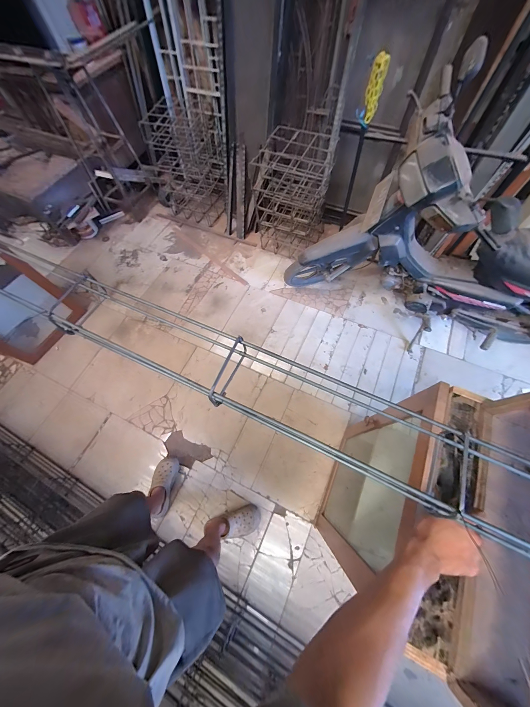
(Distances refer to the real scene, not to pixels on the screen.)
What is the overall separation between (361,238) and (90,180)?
2.311 metres

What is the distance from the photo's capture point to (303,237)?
74.76 inches

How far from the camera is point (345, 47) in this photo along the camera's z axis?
4.482 ft

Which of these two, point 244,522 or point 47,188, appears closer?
point 244,522

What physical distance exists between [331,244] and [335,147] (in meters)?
0.966

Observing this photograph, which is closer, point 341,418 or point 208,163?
point 341,418

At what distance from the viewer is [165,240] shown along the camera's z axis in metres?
2.171

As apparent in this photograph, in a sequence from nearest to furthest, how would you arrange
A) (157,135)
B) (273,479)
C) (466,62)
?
(466,62)
(273,479)
(157,135)

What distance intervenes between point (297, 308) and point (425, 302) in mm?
783

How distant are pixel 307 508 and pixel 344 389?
653mm

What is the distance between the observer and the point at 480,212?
32.88 inches

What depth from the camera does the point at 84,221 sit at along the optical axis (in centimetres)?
207.1

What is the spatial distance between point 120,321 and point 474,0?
2749 millimetres

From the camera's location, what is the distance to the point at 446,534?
1.251 ft

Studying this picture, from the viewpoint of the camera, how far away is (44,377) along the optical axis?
1.720m

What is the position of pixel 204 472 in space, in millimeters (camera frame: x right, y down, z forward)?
(-334, 660, 1371)

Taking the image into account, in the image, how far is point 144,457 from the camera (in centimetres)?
141.1

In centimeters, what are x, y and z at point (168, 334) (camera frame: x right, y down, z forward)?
(-68.9, -13.6, 177.1)

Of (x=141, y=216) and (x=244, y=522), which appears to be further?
(x=141, y=216)

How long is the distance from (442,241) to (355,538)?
200.6 centimetres

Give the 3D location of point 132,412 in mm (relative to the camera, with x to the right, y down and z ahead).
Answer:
(-824, 370, 1541)

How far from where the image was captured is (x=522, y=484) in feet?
1.508

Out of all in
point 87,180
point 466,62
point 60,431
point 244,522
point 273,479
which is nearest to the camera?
point 466,62
